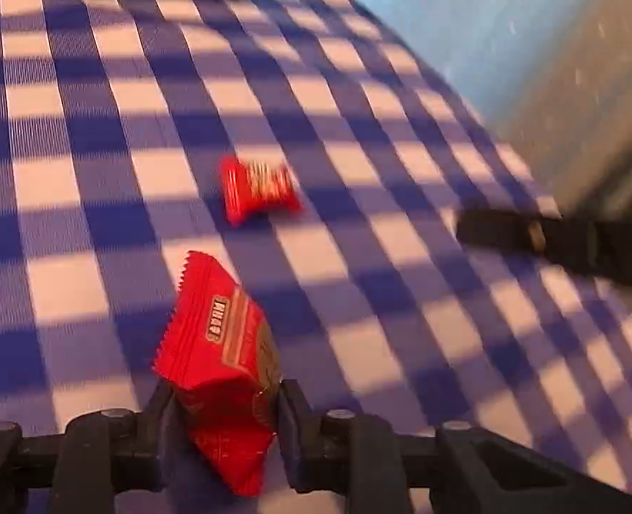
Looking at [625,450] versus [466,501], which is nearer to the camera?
[466,501]

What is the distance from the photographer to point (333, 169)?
29.1 centimetres

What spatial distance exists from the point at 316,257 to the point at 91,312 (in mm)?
106

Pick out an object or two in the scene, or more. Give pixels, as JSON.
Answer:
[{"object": "pinched red snack packet", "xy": [221, 359]}]

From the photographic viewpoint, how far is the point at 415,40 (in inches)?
31.74

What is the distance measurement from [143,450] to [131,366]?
0.09m

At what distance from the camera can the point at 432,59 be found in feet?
2.73

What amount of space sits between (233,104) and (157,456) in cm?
23.3

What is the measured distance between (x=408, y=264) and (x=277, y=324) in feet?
0.28

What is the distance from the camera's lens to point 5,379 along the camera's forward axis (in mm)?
151

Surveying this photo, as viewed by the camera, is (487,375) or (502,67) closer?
(487,375)

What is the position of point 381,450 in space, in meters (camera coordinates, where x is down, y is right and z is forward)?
(0.033, 0.012, 0.087)

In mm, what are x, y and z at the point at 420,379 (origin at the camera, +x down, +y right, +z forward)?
(53, 47, 227)

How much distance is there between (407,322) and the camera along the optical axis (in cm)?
24.4

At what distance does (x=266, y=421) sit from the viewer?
14.1 centimetres

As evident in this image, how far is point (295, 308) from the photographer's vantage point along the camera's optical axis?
222mm

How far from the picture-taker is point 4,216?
0.19m

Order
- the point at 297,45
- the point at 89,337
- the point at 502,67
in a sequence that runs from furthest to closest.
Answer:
the point at 502,67
the point at 297,45
the point at 89,337
